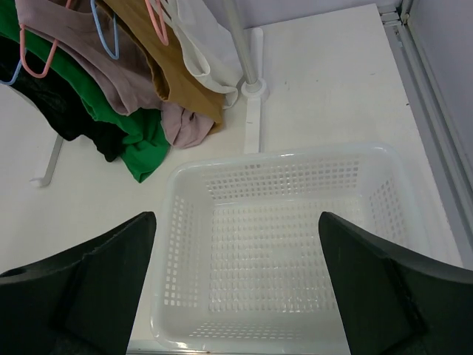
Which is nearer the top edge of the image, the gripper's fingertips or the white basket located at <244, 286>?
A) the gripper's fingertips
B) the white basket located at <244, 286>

A

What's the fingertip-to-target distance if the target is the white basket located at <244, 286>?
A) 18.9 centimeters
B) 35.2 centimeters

B

